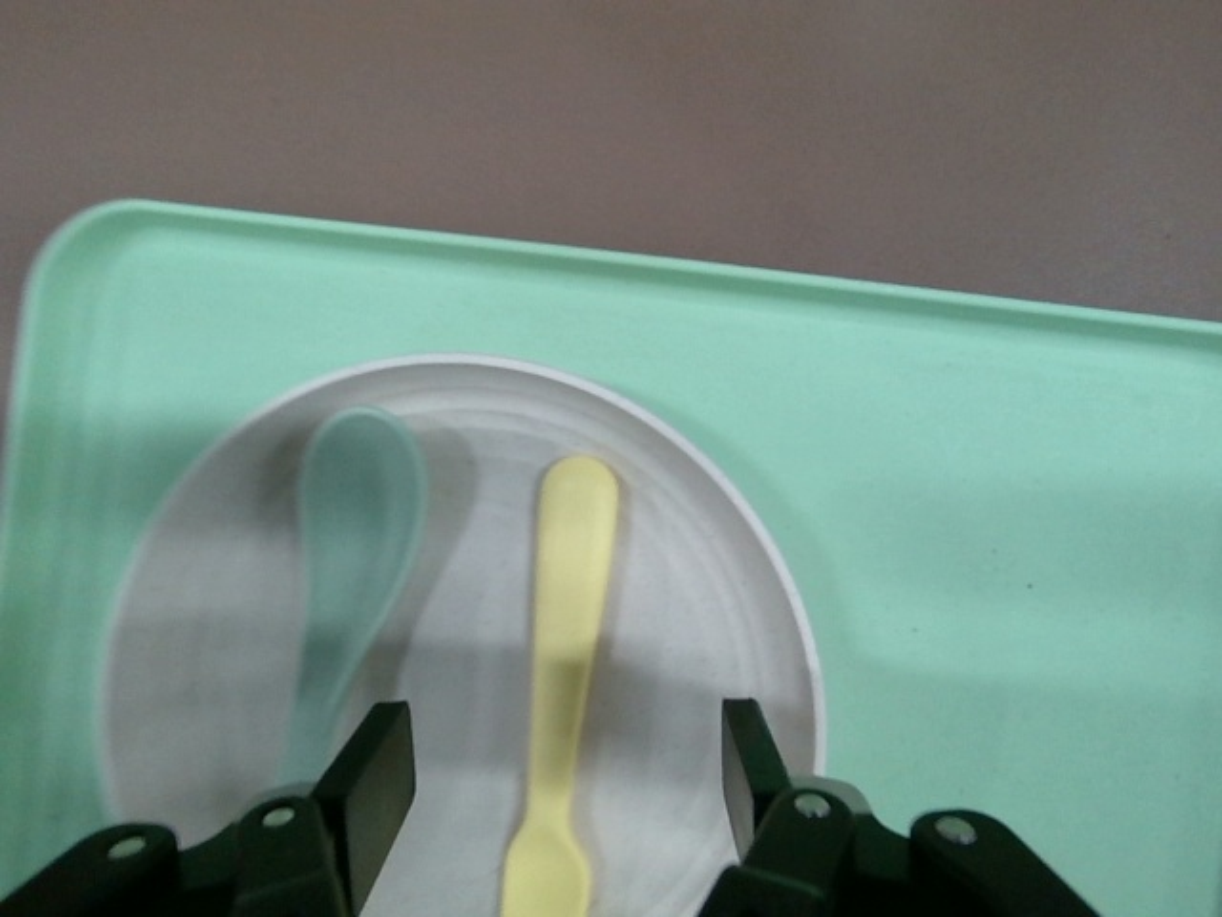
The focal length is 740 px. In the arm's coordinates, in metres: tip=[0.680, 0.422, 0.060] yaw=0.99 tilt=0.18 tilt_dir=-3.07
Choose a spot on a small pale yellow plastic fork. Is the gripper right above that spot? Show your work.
Small pale yellow plastic fork: at (579, 501)
Where the gripper would land: (595, 673)
Error right in the picture ~ -0.003 m
Error up in the picture ~ 0.050 m
Picture right, in the arm's axes = (cos(yaw), sin(yaw)) = (cos(0.99), sin(0.99)) = (0.549, 0.836)
Picture up, in the arm's axes = (-sin(yaw), cos(yaw)) = (-0.836, 0.549)
Move = error right * picture right + error up * picture up = -0.003 * (0.549, 0.836) + 0.050 * (-0.836, 0.549) = (-0.043, 0.025) m
New position = tip + move = (0.680, 0.422) + (-0.043, 0.025) = (0.637, 0.447) m
Length of the move = sqrt((-0.043)**2 + 0.025**2) = 0.050 m
Lined up (within 0.02 m)? 0.050 >= 0.02, so no
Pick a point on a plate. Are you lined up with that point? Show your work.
Plate: at (707, 619)
Where the gripper would land: (595, 673)
Error right in the picture ~ 0.033 m
Error up in the picture ~ 0.014 m
Picture right, in the arm's axes = (cos(yaw), sin(yaw)) = (cos(0.99), sin(0.99)) = (0.549, 0.836)
Picture up, in the arm's axes = (-sin(yaw), cos(yaw)) = (-0.836, 0.549)
Move = error right * picture right + error up * picture up = 0.033 * (0.549, 0.836) + 0.014 * (-0.836, 0.549) = (0.006, 0.035) m
New position = tip + move = (0.680, 0.422) + (0.006, 0.035) = (0.686, 0.457) m
Length of the move = sqrt(0.006**2 + 0.035**2) = 0.036 m
Lined up (within 0.02 m)? 0.036 >= 0.02, so no
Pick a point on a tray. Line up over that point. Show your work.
Tray: at (982, 478)
Where the gripper would land: (595, 673)
Error right in the picture ~ 0.112 m
Error up in the picture ~ 0.054 m
Picture right, in the arm's axes = (cos(yaw), sin(yaw)) = (cos(0.99), sin(0.99)) = (0.549, 0.836)
Picture up, in the arm's axes = (-sin(yaw), cos(yaw)) = (-0.836, 0.549)
Move = error right * picture right + error up * picture up = 0.112 * (0.549, 0.836) + 0.054 * (-0.836, 0.549) = (0.016, 0.123) m
New position = tip + move = (0.680, 0.422) + (0.016, 0.123) = (0.696, 0.545) m
Length of the move = sqrt(0.016**2 + 0.123**2) = 0.124 m
Lined up before moving (within 0.02 m)? 0.124 >= 0.02, so no
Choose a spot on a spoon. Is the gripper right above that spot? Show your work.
Spoon: at (363, 482)
Where the gripper would land: (595, 673)
Error right in the picture ~ -0.063 m
Error up in the picture ~ 0.056 m
Picture right, in the arm's axes = (cos(yaw), sin(yaw)) = (cos(0.99), sin(0.99)) = (0.549, 0.836)
Picture up, in the arm's axes = (-sin(yaw), cos(yaw)) = (-0.836, 0.549)
Move = error right * picture right + error up * picture up = -0.063 * (0.549, 0.836) + 0.056 * (-0.836, 0.549) = (-0.081, -0.022) m
New position = tip + move = (0.680, 0.422) + (-0.081, -0.022) = (0.599, 0.400) m
Length of the move = sqrt((-0.081)**2 + (-0.022)**2) = 0.084 m
Lined up (within 0.02 m)? 0.084 >= 0.02, so no
